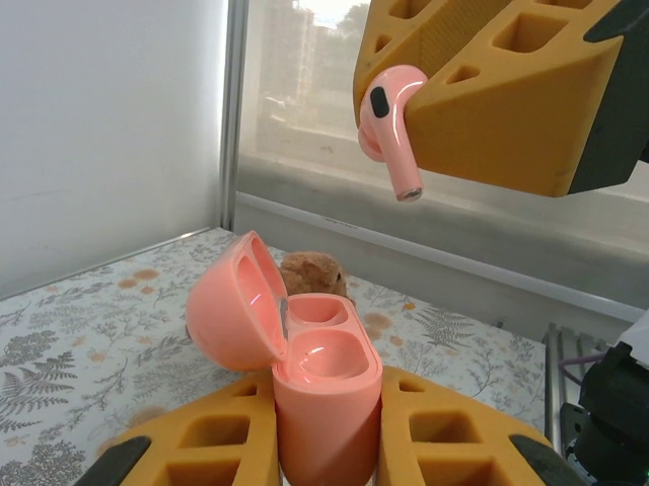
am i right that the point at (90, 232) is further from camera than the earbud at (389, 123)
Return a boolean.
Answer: True
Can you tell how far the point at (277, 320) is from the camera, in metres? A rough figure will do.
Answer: Approximately 0.09 metres
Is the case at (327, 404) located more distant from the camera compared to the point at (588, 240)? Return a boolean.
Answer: False
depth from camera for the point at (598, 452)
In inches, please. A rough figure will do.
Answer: Approximately 15 inches
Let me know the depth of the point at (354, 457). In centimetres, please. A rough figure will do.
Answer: Approximately 7 centimetres
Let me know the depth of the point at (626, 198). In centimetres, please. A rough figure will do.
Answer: Approximately 66 centimetres
